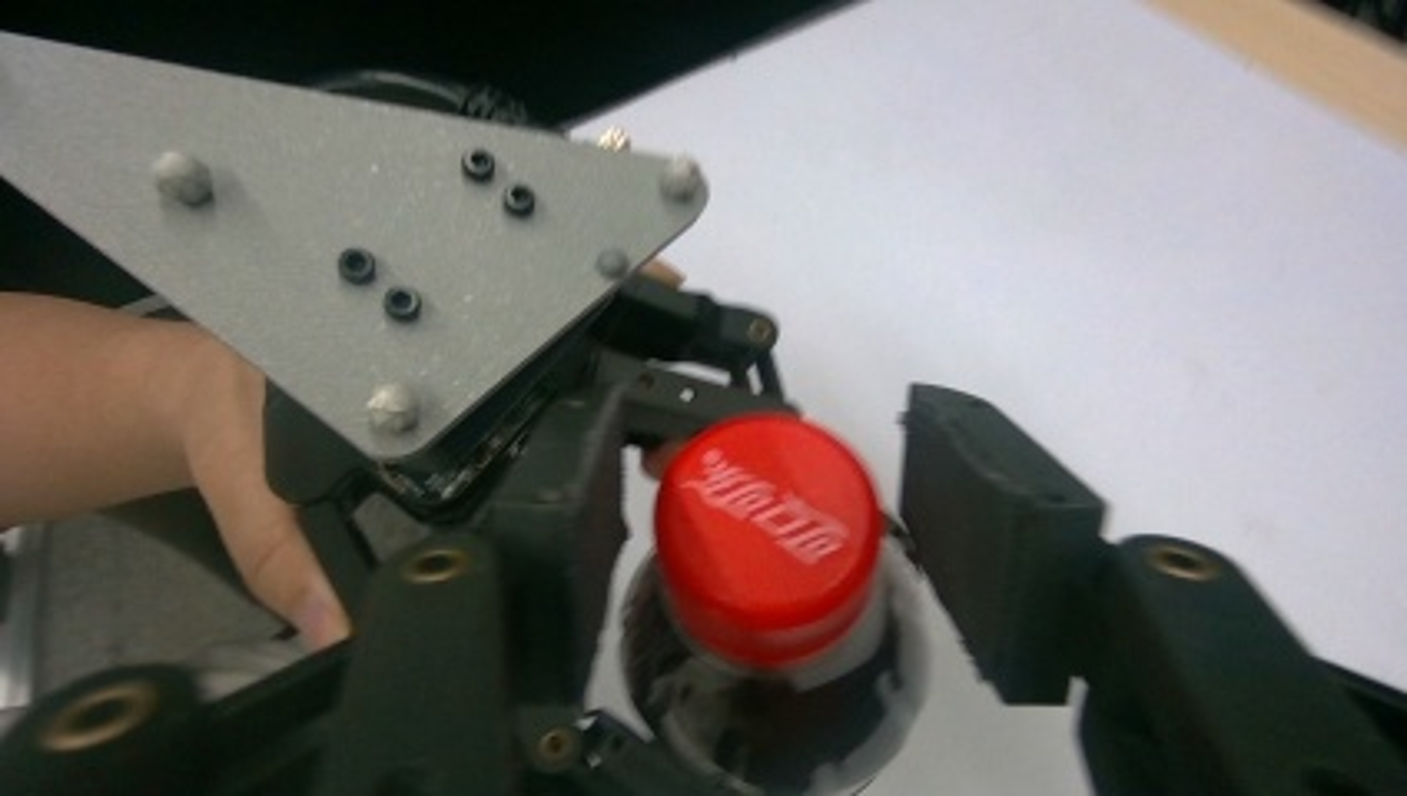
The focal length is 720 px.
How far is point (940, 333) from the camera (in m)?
0.356
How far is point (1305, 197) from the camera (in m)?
0.363
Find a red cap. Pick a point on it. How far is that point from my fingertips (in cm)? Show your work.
Where the fingertips would meet: pixel (759, 439), depth ~ 11.2 cm
Red cap: pixel (768, 525), depth ~ 8.7 cm
Ahead = object depth - fingertip depth = 8.7 - 11.2 = -2.5 cm
Right of the fingertips ~ -0.1 cm
Down from the fingertips ~ 0.9 cm
Total distance = sqrt(ahead**2 + right**2 + down**2) = sqrt((-2.5)**2 + (-0.1)**2 + 0.9**2) = 2.7 cm
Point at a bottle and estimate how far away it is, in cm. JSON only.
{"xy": [774, 648], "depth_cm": 8.4}
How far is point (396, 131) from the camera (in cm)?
12.4
